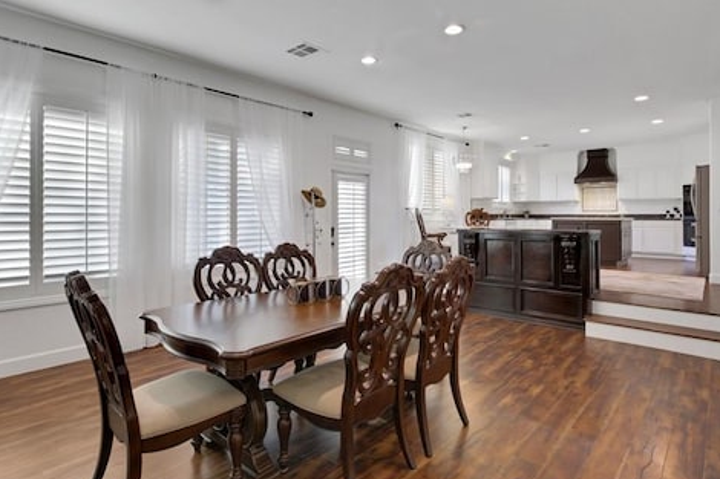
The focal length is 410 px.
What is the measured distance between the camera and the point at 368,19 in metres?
3.28

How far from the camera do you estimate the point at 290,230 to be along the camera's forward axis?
5134 mm

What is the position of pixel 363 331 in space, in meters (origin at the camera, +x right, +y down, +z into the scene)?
(0.02, 0.40, 1.87)

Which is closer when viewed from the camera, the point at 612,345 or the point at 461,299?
the point at 461,299

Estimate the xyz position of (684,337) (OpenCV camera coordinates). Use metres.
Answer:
(3.03, 0.91, 3.73)

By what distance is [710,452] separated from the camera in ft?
7.25

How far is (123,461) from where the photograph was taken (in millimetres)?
2346

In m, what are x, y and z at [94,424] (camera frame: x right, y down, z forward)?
(-1.63, 1.14, 2.75)

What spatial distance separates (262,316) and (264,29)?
100 inches

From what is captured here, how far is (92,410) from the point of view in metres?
2.93

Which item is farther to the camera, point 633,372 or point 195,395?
point 633,372

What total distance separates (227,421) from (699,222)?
7938mm

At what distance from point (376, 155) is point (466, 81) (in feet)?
6.83

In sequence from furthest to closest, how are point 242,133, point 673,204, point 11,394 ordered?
point 673,204 → point 242,133 → point 11,394

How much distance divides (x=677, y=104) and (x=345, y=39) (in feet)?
17.0

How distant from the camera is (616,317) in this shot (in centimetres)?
436

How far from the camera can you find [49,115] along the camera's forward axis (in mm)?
3582

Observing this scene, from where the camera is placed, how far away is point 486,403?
9.41 ft

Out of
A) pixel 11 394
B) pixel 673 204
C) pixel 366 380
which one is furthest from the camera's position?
pixel 673 204

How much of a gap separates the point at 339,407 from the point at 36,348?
3.05m

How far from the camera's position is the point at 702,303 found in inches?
168

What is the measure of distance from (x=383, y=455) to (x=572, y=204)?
9.98 m
